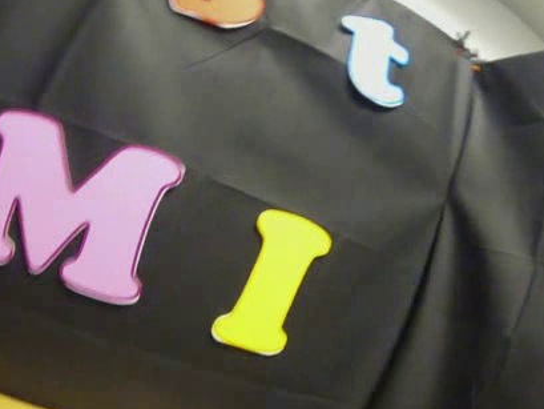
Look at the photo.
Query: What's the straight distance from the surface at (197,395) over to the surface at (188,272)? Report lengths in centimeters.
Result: It's about 28.9 centimetres.
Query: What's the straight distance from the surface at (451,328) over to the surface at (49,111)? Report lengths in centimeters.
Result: It's about 95.1 centimetres.
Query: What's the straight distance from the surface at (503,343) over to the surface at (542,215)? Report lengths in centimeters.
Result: It's about 29.7 centimetres.
